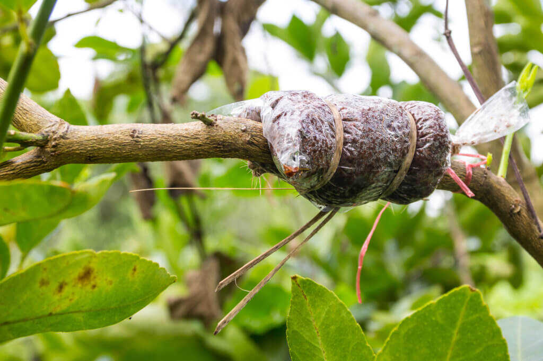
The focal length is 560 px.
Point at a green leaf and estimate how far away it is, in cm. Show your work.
Location: (448, 332)
Opposite edges: (386, 342), (497, 323)
Size in pixels = √((497 - 386)² + (342 - 323)²) = 113 px
Physical size ≈ 5.7 cm
Depth = focal length × physical size / size in pixels = 560 × 5.7 / 113 = 28.2 cm
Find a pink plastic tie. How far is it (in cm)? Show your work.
Location: (364, 253)
Opposite edges: (358, 302), (387, 201)
Size in pixels = √((387 - 358)² + (302 - 201)²) = 105 px
Physical size ≈ 6.8 cm
Depth = focal length × physical size / size in pixels = 560 × 6.8 / 105 = 36.3 cm
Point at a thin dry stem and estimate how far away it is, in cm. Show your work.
Location: (269, 276)
Opposite edges: (213, 334), (336, 208)
Size in pixels = √((336 - 213)² + (334 - 208)²) = 176 px
Physical size ≈ 9.7 cm
Depth = focal length × physical size / size in pixels = 560 × 9.7 / 176 = 30.9 cm
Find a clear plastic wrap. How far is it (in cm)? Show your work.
Location: (360, 149)
Opposite edges: (210, 111), (448, 160)
Size in pixels = √((448 - 210)² + (160 - 111)²) = 243 px
Physical size ≈ 13.7 cm
Depth = focal length × physical size / size in pixels = 560 × 13.7 / 243 = 31.6 cm
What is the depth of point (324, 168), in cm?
30.1
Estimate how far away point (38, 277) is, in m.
0.299
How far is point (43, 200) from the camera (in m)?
0.293
